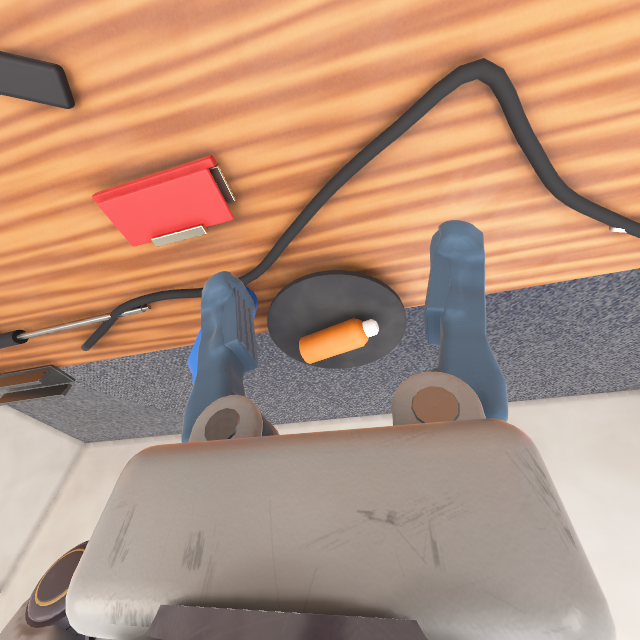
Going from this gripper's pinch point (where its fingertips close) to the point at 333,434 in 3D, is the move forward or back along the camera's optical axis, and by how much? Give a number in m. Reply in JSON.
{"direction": "back", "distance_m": 0.070}

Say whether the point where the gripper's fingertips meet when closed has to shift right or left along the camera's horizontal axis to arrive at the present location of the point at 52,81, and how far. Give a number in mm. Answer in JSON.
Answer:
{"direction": "left", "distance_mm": 207}

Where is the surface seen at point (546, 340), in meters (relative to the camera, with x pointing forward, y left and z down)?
(1.547, -1.158, 0.105)

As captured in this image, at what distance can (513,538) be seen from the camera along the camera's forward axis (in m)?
0.035

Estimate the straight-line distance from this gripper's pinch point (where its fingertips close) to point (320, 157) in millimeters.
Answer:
195

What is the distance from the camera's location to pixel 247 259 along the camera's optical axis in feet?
1.159

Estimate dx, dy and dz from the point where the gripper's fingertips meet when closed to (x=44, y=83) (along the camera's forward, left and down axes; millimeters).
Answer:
(107, 214, -159)

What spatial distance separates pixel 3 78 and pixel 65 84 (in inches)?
1.66

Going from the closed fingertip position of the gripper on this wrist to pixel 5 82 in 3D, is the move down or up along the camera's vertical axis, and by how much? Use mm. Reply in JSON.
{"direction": "up", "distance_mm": 160}

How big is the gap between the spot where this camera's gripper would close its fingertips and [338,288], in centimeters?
22.1

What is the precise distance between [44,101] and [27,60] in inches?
0.97

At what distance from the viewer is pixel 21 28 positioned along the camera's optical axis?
0.216 m

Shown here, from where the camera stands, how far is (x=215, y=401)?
8.0cm

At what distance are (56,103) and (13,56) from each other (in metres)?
0.032

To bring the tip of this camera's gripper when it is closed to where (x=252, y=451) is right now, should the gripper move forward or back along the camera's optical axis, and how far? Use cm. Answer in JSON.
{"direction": "back", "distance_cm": 7.0}

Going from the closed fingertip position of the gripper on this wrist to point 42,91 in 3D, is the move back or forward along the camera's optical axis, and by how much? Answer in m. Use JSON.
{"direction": "forward", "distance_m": 0.111}

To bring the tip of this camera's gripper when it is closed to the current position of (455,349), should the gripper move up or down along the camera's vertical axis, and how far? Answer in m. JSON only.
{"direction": "down", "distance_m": 0.027}

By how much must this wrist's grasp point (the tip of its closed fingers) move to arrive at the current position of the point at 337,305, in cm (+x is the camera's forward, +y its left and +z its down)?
(23.9, -1.6, 0.3)

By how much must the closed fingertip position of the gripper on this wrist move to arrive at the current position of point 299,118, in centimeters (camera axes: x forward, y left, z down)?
(12.8, 2.2, -14.6)

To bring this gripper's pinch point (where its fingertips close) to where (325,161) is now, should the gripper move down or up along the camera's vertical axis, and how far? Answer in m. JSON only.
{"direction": "up", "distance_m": 0.123}
